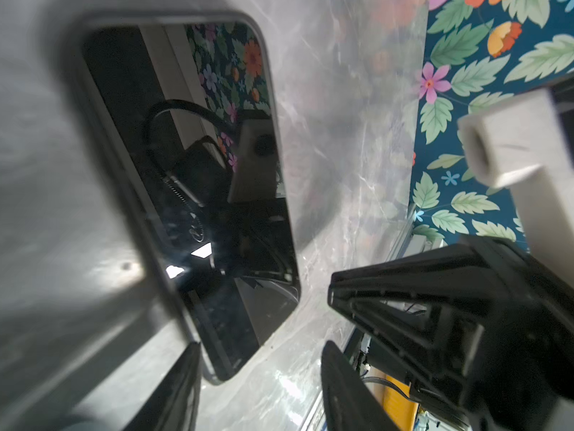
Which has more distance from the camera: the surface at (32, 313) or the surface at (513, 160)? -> The surface at (513, 160)
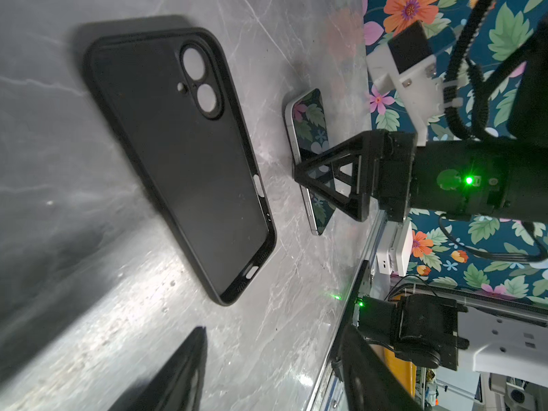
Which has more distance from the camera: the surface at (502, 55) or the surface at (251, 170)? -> The surface at (502, 55)
